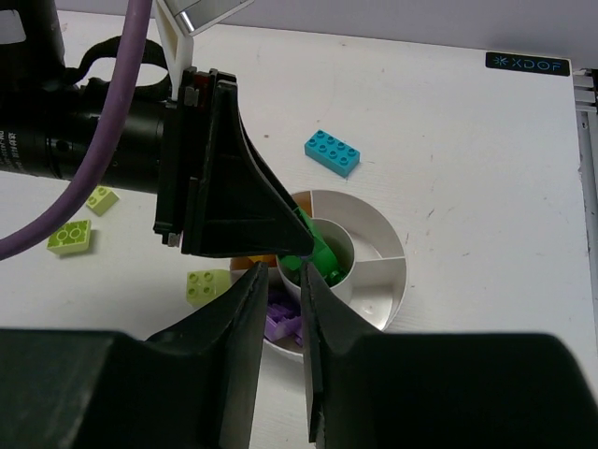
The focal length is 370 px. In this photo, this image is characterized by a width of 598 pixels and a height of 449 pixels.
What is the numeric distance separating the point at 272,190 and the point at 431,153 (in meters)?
0.306

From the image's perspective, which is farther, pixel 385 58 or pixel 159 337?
pixel 385 58

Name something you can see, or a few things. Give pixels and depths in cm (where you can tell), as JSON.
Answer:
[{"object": "small round white bowl", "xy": [388, 281], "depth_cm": 33.9}, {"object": "dark green lego", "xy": [313, 248]}, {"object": "cyan lego", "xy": [332, 152], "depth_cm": 44.7}]

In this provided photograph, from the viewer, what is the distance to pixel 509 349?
0.033m

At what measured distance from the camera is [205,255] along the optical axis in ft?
0.724

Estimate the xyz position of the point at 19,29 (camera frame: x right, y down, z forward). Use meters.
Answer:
(-0.120, -0.086, 0.156)

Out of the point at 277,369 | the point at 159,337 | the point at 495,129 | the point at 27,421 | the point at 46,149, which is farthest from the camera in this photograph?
the point at 495,129

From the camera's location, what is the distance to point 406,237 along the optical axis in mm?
411

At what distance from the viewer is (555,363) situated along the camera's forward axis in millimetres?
32

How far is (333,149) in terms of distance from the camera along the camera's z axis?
450 mm

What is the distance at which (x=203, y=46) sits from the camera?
58.8cm

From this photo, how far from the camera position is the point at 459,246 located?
0.400 metres

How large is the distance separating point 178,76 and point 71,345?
0.578ft

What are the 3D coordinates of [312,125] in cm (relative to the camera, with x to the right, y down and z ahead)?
(1.8, -14.1, 49.5)

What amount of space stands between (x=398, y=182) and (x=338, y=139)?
0.325 ft

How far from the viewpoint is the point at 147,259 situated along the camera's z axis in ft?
1.399

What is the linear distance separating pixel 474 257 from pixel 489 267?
0.057 ft

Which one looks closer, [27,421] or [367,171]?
[27,421]
